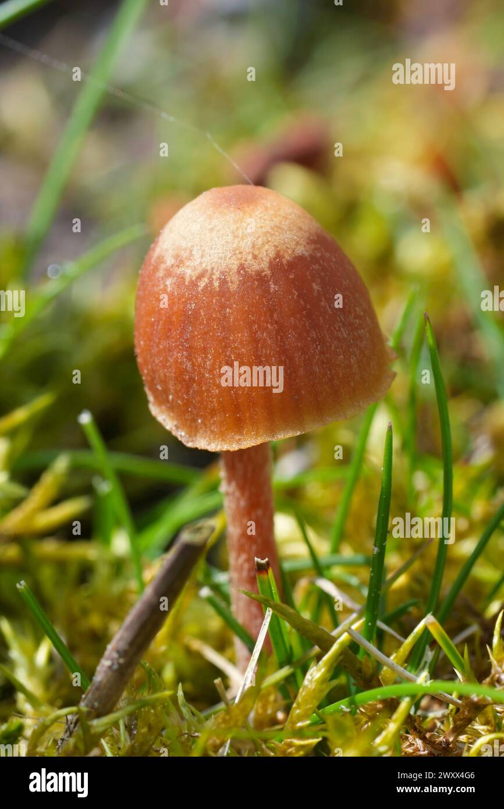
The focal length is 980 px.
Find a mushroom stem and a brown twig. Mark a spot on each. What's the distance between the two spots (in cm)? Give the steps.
Mushroom stem: pixel (248, 531), depth ~ 6.0 cm
Brown twig: pixel (141, 624), depth ~ 5.2 cm
Offset in the image plane ~ 0.7 cm
Depth offset = 6.0 - 5.2 = 0.8 cm
Straight-line distance = sqrt(offset in the image plane**2 + depth offset**2) = sqrt(0.7**2 + 0.8**2) = 1.1 cm
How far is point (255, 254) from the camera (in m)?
0.051
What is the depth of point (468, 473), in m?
0.078
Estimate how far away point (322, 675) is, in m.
0.053
